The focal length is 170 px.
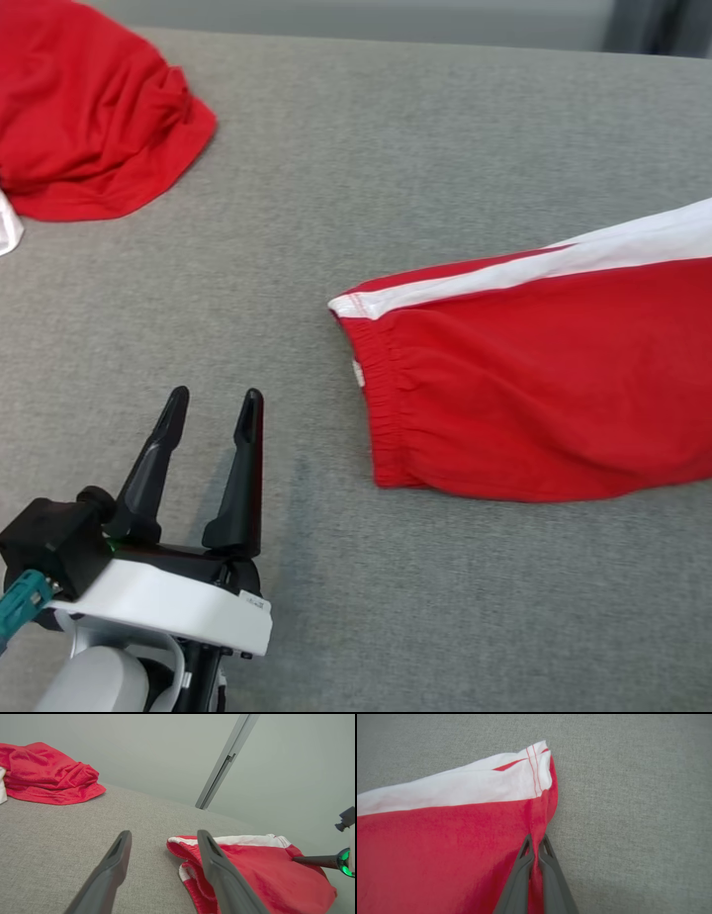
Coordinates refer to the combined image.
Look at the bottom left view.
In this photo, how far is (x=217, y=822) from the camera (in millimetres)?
413

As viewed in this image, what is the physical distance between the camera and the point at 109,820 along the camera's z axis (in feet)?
0.859

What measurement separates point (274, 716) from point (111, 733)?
1.910ft

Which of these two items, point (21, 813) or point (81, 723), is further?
point (81, 723)

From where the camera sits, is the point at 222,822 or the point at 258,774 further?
the point at 258,774

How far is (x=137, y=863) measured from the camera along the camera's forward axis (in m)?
0.212

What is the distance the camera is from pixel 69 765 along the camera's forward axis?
1.023ft

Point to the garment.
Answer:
(265,876)

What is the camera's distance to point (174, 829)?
30.6 cm

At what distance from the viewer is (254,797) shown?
785 millimetres

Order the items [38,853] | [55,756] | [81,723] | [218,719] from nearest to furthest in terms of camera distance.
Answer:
[38,853]
[55,756]
[81,723]
[218,719]

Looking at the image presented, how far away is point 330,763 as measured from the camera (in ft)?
2.369

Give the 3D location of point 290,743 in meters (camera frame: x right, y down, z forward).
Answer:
(0.439, -0.275, 0.660)

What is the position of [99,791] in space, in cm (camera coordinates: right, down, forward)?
(-14.9, -4.2, 30.8)

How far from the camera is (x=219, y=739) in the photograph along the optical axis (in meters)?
0.619

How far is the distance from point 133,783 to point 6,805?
471mm

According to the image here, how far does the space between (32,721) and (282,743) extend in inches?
34.99

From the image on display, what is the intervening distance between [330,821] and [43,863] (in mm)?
1210
